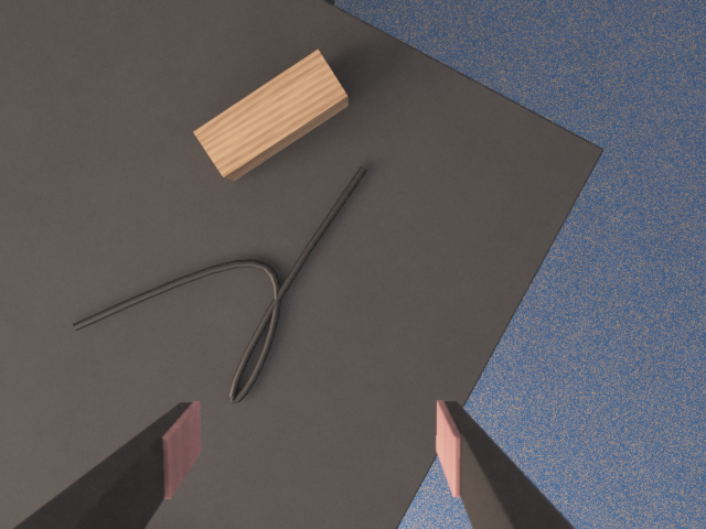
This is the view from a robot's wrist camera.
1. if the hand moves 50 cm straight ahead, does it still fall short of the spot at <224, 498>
No.
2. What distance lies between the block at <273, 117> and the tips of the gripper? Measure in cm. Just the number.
29.6
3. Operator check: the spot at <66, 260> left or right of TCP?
left
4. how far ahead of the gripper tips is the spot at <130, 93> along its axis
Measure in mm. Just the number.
301
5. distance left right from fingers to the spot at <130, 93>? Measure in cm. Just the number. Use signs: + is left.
+16.2
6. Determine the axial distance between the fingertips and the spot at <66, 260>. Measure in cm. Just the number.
30.3
